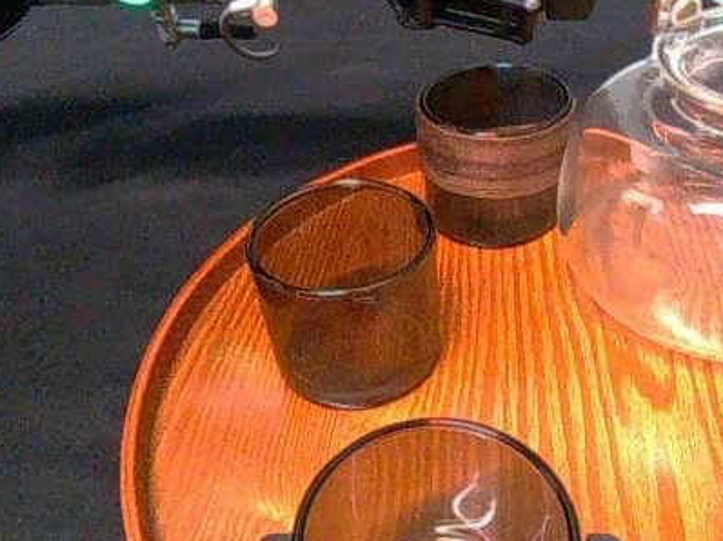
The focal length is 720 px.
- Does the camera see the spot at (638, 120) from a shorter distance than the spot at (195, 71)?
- Yes
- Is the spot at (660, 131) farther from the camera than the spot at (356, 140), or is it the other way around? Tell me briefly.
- The spot at (356, 140).
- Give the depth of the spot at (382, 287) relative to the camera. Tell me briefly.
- Depth: 239 millimetres.
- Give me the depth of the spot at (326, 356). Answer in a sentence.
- That's 256 millimetres.
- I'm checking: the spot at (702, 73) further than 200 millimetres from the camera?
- Yes
